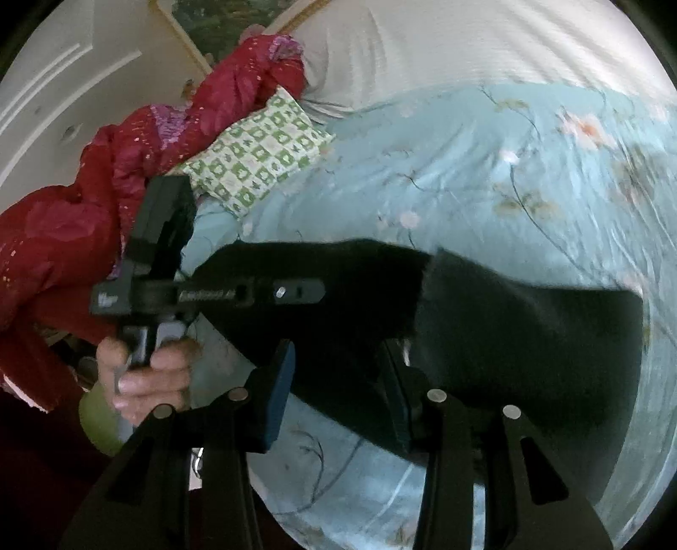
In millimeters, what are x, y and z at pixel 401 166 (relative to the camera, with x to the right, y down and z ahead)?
(106, -183, 380)

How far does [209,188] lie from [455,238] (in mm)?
562

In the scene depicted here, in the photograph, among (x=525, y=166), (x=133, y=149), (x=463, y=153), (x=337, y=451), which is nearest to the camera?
(x=337, y=451)

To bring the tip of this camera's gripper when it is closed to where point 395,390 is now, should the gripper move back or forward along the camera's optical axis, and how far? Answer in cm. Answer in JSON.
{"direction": "back", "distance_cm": 4.4}

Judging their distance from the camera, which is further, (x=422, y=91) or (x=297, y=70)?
(x=297, y=70)

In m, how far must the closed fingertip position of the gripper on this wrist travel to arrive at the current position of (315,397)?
0.07

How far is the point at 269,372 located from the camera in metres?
0.09

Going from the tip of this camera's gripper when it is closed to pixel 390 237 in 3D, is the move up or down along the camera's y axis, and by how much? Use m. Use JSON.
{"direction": "up", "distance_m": 0.088}

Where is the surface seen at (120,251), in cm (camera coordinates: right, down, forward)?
(-49.4, -7.0, 45.1)

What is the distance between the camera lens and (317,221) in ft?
1.23

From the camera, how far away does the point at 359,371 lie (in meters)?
0.17

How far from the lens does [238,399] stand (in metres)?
0.07

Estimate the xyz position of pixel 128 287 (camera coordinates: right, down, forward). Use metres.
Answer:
(-0.105, 0.003, 0.102)

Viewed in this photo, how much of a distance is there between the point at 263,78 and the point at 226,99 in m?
0.12

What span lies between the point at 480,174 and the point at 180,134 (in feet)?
2.10

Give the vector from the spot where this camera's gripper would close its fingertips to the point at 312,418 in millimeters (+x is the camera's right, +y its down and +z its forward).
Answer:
(-18, 67, 49)

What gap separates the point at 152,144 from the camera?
448 millimetres

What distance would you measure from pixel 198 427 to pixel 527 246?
25.5 cm

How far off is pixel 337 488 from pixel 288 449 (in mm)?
47

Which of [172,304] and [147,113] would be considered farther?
[147,113]

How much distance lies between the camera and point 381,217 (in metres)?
0.33

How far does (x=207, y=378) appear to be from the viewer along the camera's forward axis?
8.63 inches

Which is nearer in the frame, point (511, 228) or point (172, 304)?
point (172, 304)

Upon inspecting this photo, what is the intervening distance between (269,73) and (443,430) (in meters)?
0.79

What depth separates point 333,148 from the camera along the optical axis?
555 millimetres

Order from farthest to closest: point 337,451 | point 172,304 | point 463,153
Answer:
1. point 463,153
2. point 337,451
3. point 172,304

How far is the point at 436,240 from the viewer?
0.25 meters
